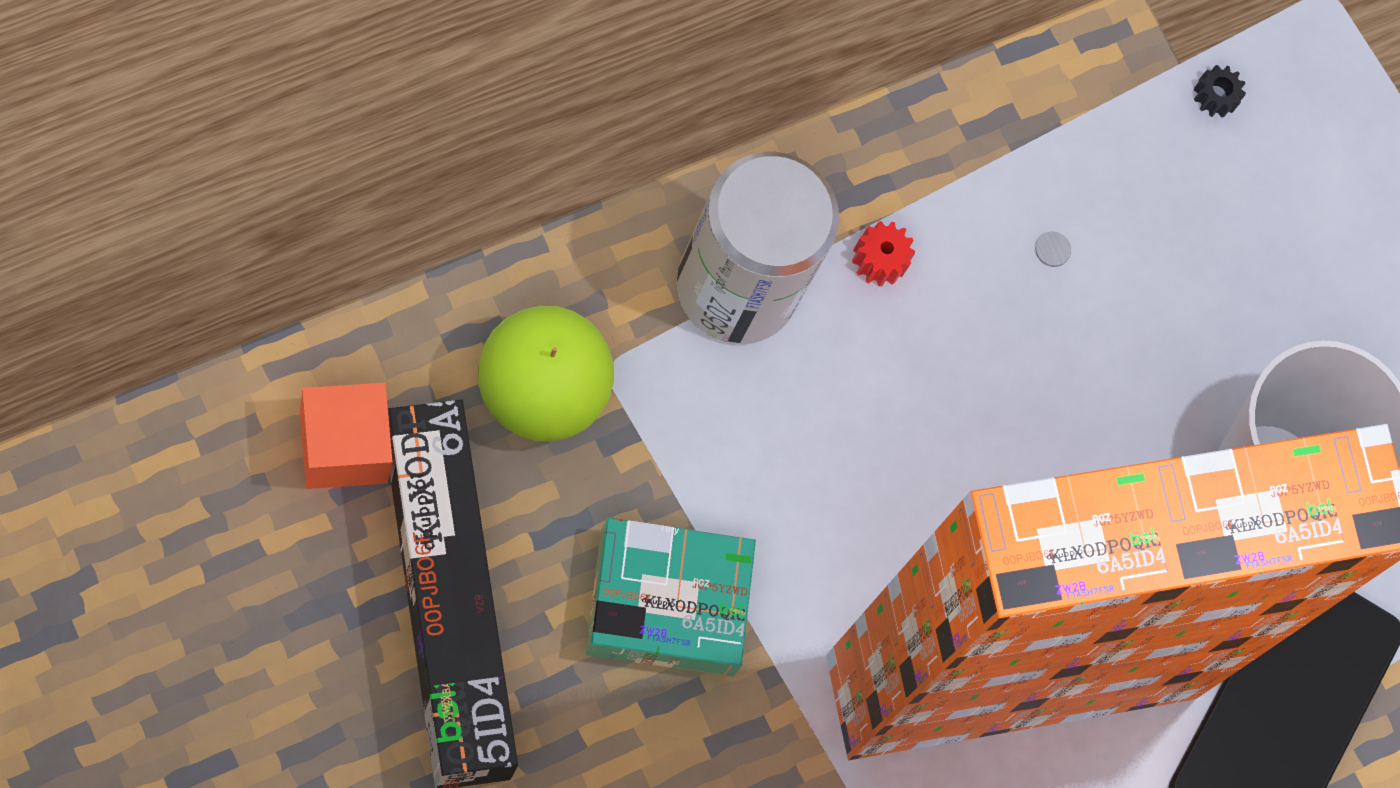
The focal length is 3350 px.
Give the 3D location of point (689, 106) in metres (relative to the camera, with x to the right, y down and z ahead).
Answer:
(-0.008, -0.226, 2.629)

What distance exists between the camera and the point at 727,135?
8.619 feet

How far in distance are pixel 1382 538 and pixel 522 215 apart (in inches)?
48.87

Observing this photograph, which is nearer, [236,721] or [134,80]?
[236,721]

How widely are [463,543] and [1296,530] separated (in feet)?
1.467

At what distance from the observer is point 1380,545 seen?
4.707 feet

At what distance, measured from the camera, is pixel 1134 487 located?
4.677 feet

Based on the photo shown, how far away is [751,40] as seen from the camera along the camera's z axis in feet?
8.704

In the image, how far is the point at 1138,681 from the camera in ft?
5.422

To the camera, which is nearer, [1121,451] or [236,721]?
[236,721]

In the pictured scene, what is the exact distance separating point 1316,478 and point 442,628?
45.9 centimetres

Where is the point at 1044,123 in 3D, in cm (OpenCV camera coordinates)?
(18.9, -14.8, 183.7)

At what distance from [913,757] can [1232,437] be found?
0.768 feet

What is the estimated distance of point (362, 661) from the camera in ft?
5.564

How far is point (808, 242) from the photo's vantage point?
1664mm

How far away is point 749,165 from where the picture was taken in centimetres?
167.1

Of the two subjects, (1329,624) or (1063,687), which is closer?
(1063,687)
